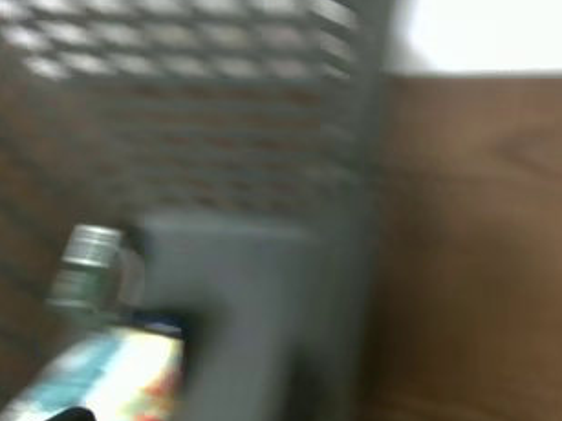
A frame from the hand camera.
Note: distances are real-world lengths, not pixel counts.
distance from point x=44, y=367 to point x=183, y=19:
27 cm
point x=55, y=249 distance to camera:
47 cm
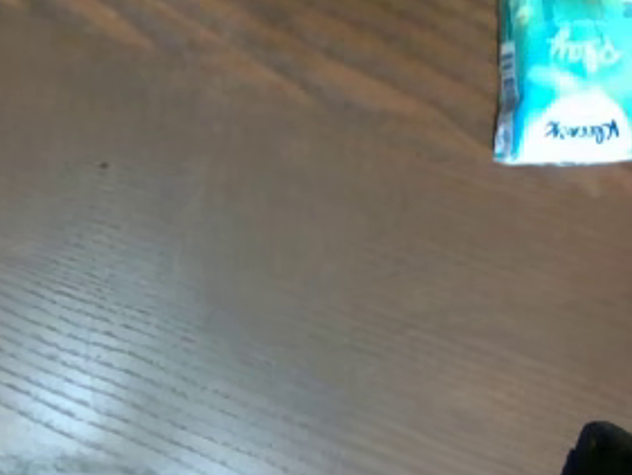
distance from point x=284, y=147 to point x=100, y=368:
13 cm
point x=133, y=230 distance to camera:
32 cm
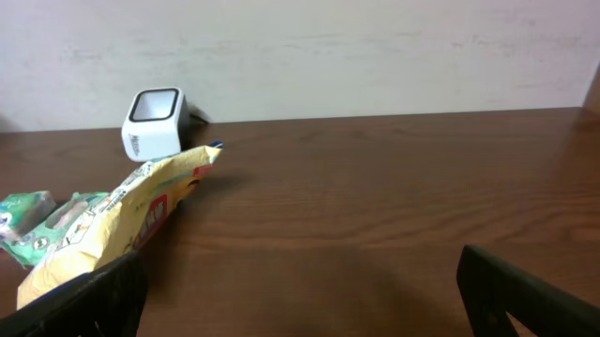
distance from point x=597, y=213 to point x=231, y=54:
57 cm
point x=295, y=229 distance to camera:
35 cm
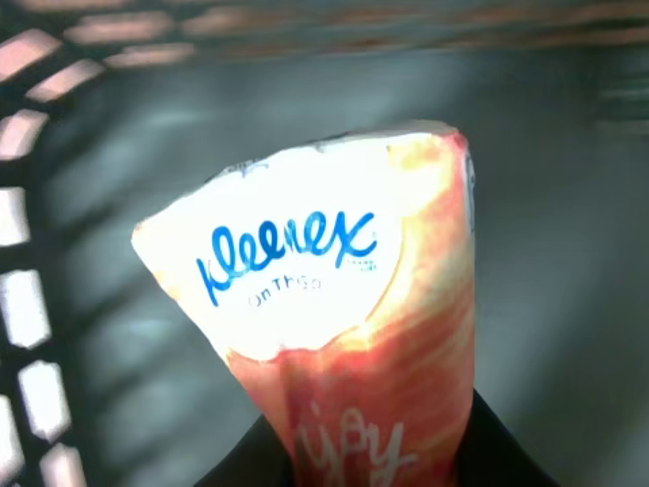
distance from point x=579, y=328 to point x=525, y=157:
8 cm
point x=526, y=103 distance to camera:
18 cm
